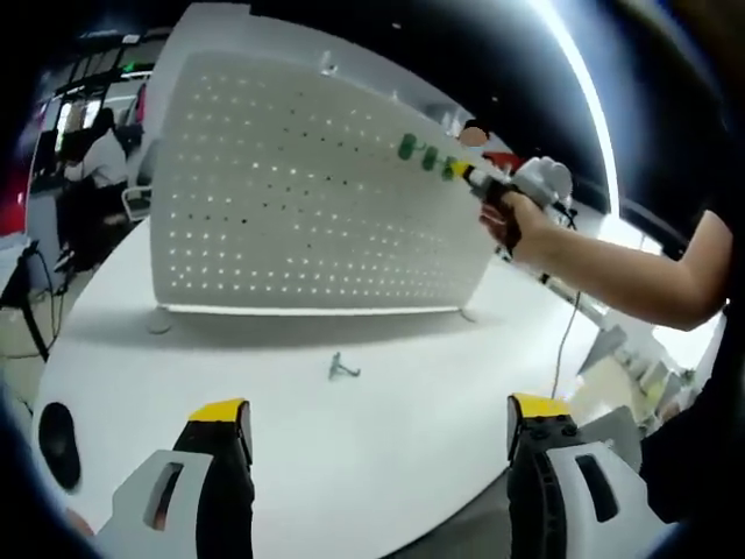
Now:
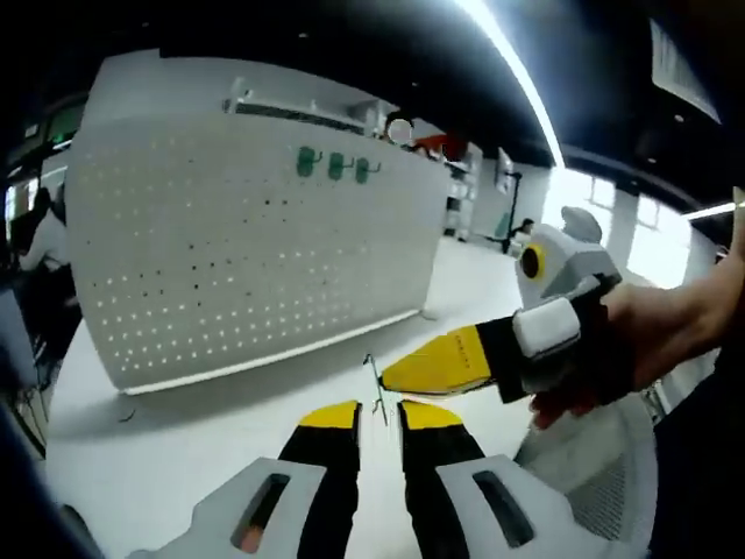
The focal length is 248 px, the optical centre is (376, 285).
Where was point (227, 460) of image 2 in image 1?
[243, 392]
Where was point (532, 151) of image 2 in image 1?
[590, 193]
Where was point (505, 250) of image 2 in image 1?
[544, 282]
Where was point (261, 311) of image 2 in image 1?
[314, 265]
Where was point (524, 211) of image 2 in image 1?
hidden
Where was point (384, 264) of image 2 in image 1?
[436, 257]
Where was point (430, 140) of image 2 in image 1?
[497, 155]
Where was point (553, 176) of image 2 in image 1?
[605, 222]
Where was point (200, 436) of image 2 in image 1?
[222, 363]
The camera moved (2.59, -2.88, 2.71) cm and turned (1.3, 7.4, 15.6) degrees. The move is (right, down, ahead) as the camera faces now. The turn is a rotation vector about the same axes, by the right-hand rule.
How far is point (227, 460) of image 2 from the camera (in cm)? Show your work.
Same point in image 1: (243, 392)
Lens distortion: too large to triangulate
Depth ≈ 19.3 cm
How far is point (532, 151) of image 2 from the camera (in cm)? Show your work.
Same point in image 1: (590, 193)
Lens distortion: too large to triangulate
Depth ≈ 380.9 cm
